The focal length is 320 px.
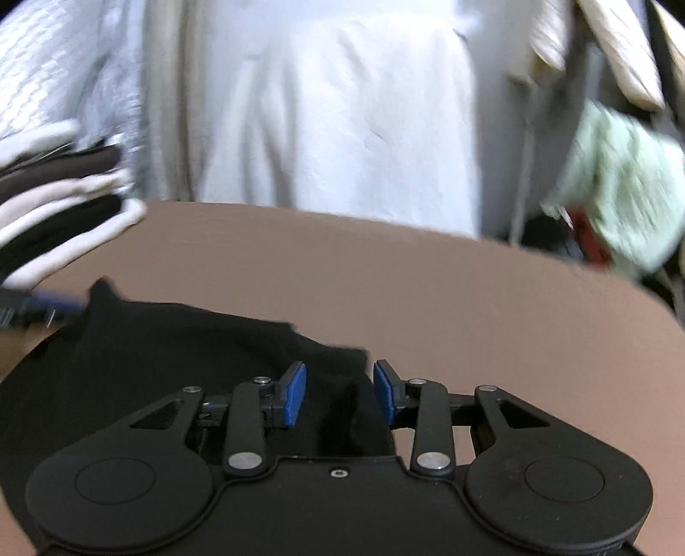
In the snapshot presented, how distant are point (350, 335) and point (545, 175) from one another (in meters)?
0.747

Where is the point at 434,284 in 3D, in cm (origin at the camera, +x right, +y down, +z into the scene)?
(11.5, -1.7, 36.5)

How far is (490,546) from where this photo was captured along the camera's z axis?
1.32 inches

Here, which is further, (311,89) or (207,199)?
(207,199)

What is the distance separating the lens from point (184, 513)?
3.9 centimetres

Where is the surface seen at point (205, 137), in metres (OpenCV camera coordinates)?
(-0.549, -0.676, 1.121)

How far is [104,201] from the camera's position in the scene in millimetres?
453

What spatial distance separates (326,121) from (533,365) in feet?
2.161

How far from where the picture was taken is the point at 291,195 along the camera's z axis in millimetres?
742

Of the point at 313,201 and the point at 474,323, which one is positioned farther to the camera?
the point at 313,201

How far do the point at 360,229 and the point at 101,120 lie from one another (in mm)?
1102

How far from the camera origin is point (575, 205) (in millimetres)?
663

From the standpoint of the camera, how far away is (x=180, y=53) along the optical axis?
880mm

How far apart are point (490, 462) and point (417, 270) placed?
1.165 feet

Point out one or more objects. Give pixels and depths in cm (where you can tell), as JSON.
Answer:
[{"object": "white hanging garment", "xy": [342, 119], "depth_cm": 65.1}, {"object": "pale green cloth", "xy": [620, 192]}]

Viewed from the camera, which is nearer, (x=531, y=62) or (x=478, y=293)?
(x=478, y=293)

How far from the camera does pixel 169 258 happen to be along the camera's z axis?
0.404 metres

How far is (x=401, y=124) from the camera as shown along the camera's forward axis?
2.029 ft
